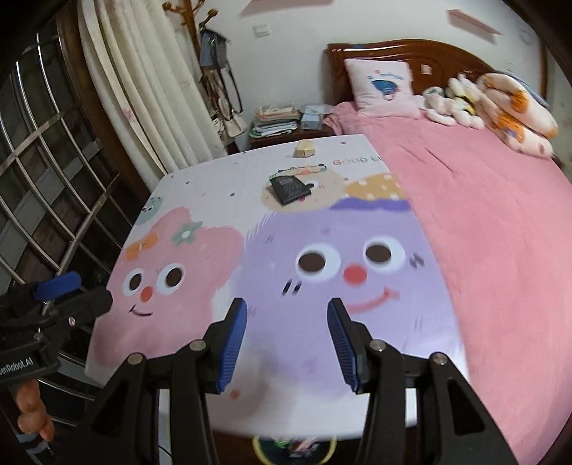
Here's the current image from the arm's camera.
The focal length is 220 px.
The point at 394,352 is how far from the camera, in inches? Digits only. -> 2.7
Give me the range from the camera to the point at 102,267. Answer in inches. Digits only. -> 22.3
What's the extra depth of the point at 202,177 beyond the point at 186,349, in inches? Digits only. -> 19.3
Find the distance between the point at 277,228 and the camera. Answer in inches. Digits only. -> 14.8
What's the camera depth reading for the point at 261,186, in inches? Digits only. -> 18.4
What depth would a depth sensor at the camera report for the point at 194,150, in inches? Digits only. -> 31.1
